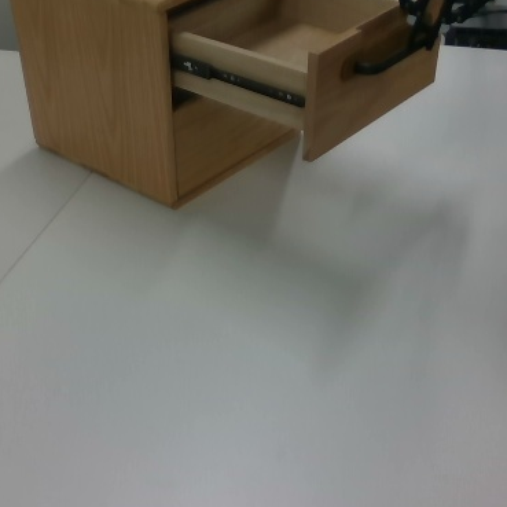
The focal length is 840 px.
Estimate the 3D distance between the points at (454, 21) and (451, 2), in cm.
2.9
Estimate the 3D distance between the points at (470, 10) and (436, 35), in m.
0.050
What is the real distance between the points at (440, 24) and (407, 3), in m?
0.051
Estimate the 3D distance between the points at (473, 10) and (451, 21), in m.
0.030
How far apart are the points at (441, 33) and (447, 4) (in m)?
0.041
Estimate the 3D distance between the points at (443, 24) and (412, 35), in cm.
3.9
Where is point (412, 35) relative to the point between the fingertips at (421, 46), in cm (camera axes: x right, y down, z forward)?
-1.5, -1.0, -1.5
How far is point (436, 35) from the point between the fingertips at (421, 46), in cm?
2.8
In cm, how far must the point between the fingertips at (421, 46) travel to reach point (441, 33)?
3.1
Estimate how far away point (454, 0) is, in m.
1.042
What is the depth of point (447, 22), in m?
1.063
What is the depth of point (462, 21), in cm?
105.6
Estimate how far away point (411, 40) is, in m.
1.089
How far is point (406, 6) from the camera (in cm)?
106.6
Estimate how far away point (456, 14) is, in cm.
105.9
